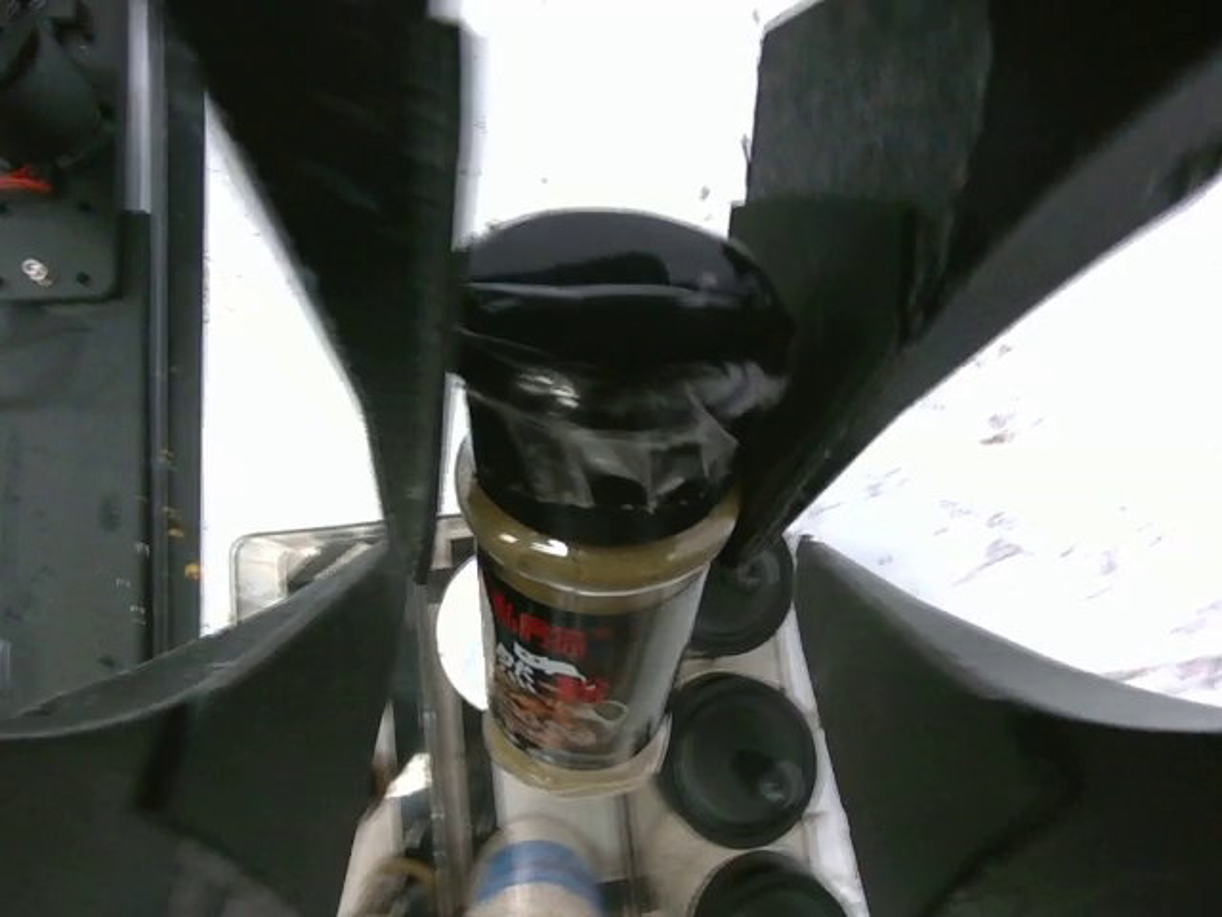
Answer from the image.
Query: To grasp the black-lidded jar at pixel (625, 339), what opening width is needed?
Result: 3.7 centimeters
